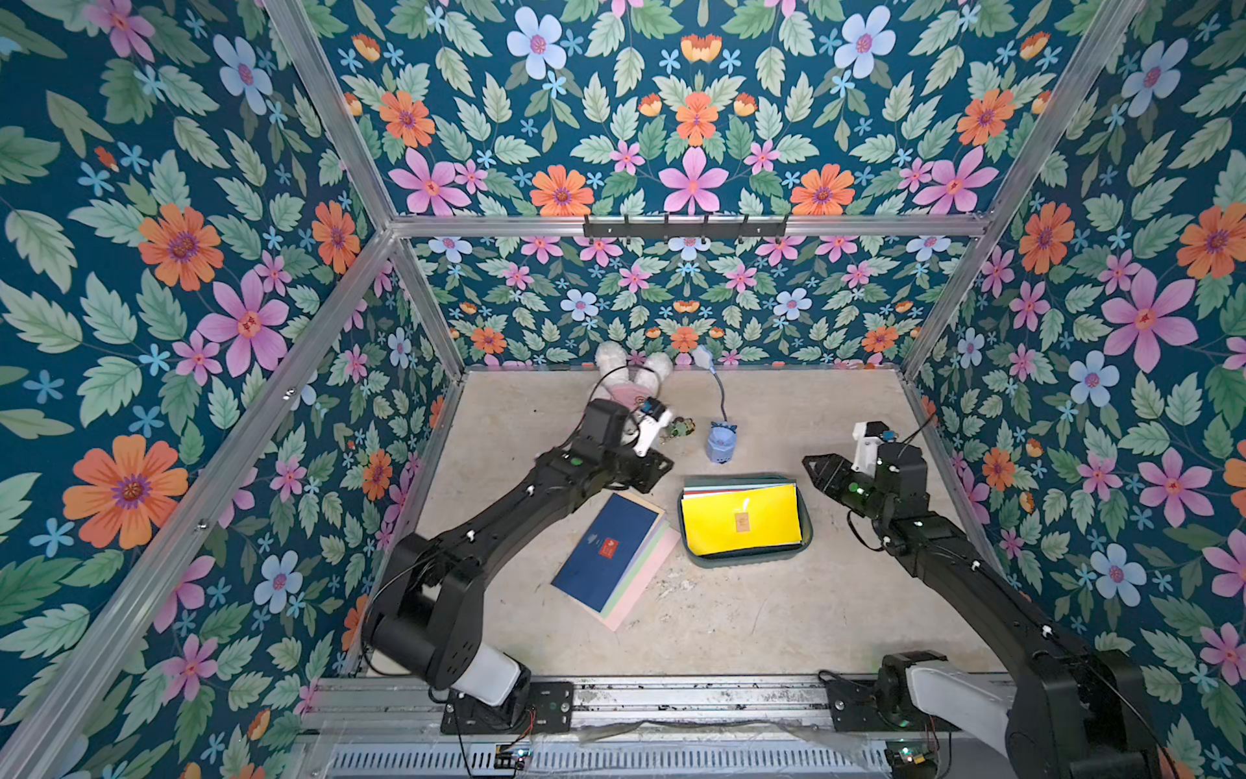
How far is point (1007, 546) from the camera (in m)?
0.938
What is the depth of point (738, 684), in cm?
78.3
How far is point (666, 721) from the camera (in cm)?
74.1
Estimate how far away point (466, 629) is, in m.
0.452
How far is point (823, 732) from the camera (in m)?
0.731
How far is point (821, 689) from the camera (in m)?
0.773
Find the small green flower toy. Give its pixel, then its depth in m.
(683, 428), 1.086 m
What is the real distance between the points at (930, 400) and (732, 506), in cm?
64.3
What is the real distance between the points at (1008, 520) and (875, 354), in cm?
48.9
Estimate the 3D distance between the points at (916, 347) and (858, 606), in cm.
67.2
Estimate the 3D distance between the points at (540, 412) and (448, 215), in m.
0.457
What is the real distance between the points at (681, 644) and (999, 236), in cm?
99.3
